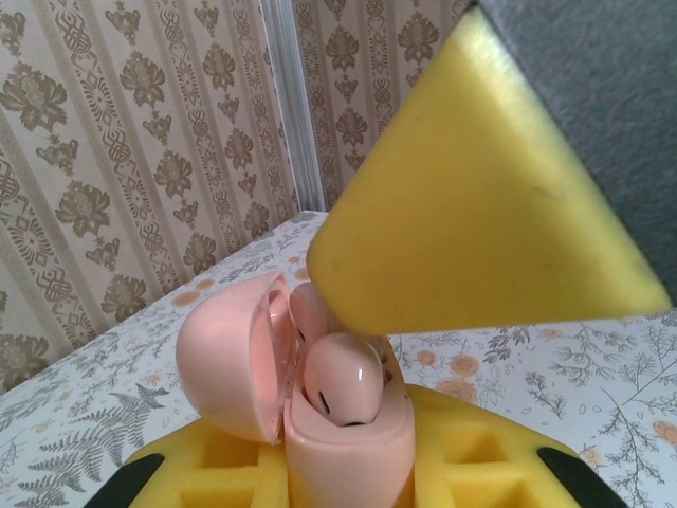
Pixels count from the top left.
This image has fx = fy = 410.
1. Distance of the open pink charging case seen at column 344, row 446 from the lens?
55 millimetres
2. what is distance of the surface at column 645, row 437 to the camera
315 millimetres
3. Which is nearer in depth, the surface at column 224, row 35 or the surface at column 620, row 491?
The surface at column 620, row 491
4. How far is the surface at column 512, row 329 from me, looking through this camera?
445 millimetres
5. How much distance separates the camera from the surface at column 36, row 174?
476 millimetres
